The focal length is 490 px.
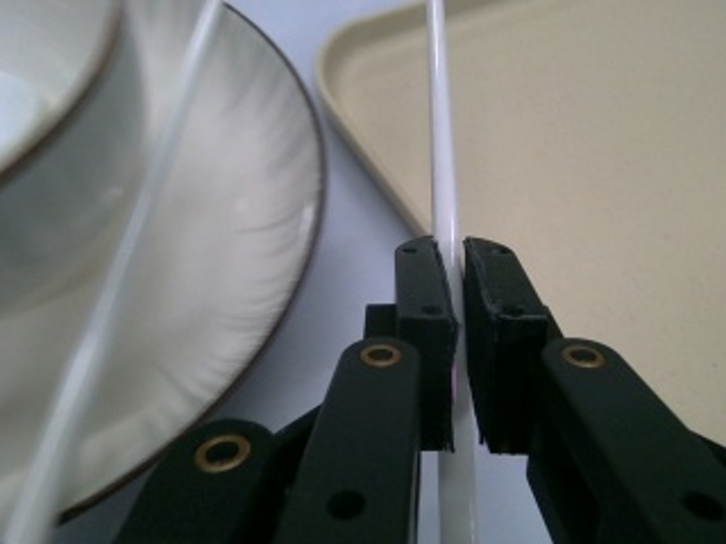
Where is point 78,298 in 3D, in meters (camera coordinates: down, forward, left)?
(0.007, 0.144, 0.079)

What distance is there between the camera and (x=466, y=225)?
0.17 meters

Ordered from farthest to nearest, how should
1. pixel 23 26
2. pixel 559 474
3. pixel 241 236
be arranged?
pixel 23 26
pixel 241 236
pixel 559 474

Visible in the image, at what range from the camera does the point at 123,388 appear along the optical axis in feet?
0.43

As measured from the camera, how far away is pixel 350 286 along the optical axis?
158mm

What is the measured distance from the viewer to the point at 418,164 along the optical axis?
0.18 m

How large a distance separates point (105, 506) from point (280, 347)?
5.8 centimetres

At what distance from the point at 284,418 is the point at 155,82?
12.3cm

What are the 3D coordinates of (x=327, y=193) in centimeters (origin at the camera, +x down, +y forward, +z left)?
(-2.7, 17.2, 1.2)

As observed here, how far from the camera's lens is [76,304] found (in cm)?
14.3

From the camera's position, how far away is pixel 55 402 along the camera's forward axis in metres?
0.13

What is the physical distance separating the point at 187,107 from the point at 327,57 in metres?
0.05

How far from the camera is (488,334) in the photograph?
7.8 centimetres

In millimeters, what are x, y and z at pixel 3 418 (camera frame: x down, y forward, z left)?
(36, 127, 87)

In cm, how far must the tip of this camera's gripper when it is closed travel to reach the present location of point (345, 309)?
5.1

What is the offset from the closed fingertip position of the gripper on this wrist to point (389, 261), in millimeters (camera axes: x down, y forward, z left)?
(-5, 52, 10)

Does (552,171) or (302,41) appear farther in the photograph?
(302,41)

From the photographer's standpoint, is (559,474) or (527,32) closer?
(559,474)

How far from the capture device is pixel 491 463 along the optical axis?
5.37 inches

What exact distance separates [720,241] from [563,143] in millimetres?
69

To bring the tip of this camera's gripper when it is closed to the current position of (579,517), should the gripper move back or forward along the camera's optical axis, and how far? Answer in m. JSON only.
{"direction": "back", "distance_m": 0.049}

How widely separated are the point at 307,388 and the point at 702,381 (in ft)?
0.41

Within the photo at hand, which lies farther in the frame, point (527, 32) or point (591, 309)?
point (527, 32)

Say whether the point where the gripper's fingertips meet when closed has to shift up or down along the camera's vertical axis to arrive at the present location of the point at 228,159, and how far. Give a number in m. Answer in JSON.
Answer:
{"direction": "up", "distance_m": 0.039}

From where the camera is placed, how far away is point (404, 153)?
179 mm

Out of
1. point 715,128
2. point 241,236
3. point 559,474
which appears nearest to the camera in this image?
point 559,474

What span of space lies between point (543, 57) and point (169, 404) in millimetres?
197
